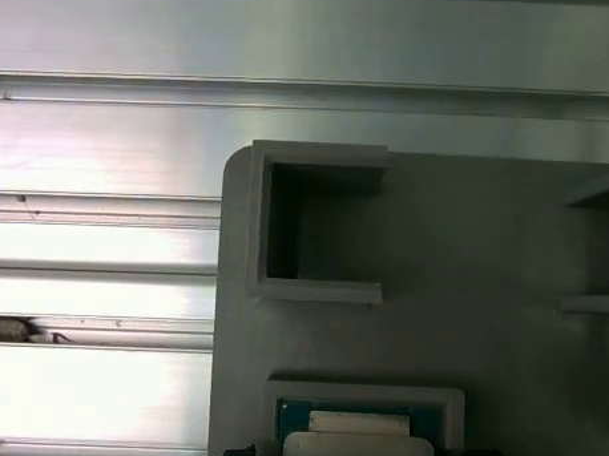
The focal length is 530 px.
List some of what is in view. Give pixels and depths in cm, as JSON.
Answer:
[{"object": "tray", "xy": [503, 270], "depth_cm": 16.0}]

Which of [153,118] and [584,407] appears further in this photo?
[153,118]

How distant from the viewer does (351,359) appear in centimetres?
15.9

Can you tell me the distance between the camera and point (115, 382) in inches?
6.63

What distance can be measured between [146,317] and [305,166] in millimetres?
77

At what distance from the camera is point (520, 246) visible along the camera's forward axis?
0.528ft

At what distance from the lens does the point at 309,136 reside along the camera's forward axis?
174 millimetres

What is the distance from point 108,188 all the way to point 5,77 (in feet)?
0.171

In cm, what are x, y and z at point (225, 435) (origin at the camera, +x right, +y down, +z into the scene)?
(-2.4, 6.3, 15.8)

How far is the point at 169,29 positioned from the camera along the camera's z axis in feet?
0.590

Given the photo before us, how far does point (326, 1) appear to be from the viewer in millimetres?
179

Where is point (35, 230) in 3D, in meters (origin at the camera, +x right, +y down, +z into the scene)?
(-0.088, 0.001, 0.175)

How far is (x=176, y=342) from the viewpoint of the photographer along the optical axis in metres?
0.170

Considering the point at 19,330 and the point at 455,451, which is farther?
the point at 19,330

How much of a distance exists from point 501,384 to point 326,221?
0.244ft

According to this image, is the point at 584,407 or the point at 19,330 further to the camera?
the point at 19,330

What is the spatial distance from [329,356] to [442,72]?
0.327ft

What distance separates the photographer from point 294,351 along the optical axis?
6.31 inches
